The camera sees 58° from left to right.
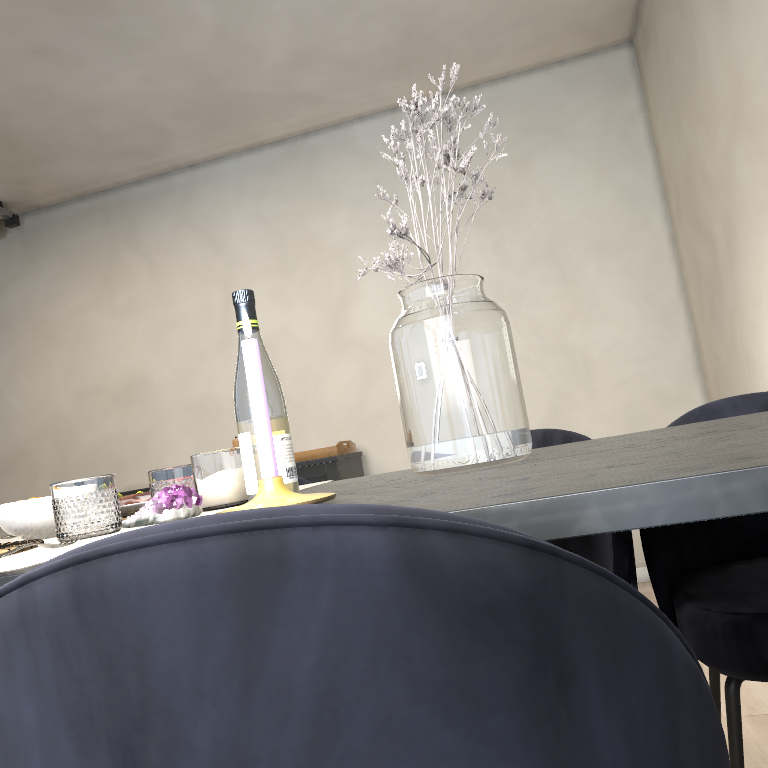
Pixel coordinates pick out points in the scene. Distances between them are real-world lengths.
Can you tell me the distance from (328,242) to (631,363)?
161.9 centimetres

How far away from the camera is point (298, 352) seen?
142.43 inches

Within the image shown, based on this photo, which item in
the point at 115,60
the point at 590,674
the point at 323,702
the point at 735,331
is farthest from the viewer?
the point at 115,60

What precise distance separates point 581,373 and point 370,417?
1.05 meters

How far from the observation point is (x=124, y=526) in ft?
3.21

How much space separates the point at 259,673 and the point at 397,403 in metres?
3.19

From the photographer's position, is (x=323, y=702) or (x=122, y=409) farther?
(x=122, y=409)

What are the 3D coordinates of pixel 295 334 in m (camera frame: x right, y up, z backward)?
(-0.462, 0.258, -3.626)

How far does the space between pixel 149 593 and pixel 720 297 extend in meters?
2.73

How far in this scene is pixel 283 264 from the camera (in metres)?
3.66

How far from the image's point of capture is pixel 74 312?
12.959ft

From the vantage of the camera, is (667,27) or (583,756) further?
(667,27)

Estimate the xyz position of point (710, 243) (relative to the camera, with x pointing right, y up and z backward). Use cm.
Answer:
(123.1, 53.0, -261.8)

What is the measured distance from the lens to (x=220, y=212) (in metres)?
3.76

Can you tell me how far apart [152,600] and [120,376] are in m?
3.81

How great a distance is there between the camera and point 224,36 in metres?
2.74

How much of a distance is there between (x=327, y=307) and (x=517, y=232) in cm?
102.4

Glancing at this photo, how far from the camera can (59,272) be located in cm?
398.6

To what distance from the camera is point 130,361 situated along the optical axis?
3.85 m

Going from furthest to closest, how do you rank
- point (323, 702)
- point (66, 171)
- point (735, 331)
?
point (66, 171) → point (735, 331) → point (323, 702)

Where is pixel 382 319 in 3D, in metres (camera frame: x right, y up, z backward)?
(-0.008, 0.327, -3.519)

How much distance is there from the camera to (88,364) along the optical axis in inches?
154.01

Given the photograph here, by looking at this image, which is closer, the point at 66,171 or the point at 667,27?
the point at 667,27
